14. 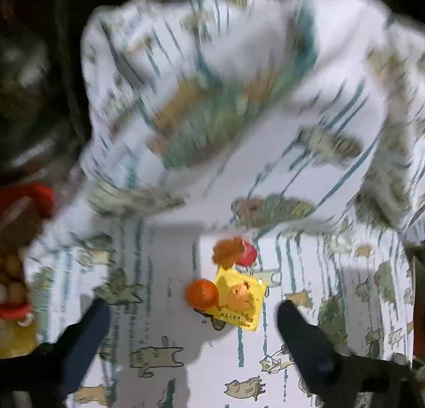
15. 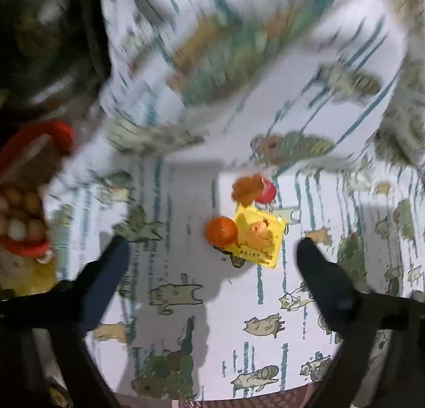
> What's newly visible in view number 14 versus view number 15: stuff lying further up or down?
up
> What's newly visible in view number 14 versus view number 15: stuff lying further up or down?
up
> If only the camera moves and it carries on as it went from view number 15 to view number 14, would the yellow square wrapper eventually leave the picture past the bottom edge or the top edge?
the bottom edge
